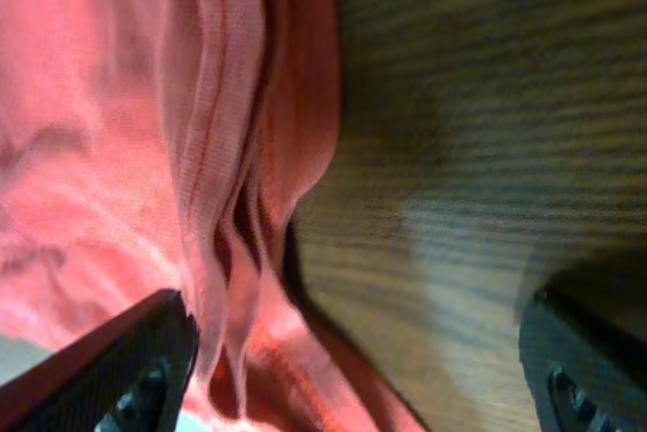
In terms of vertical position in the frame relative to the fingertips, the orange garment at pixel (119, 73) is further up.
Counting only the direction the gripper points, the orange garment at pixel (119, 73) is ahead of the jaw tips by 2in.
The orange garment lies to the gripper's left.
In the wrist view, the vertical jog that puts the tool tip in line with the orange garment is 2in up.
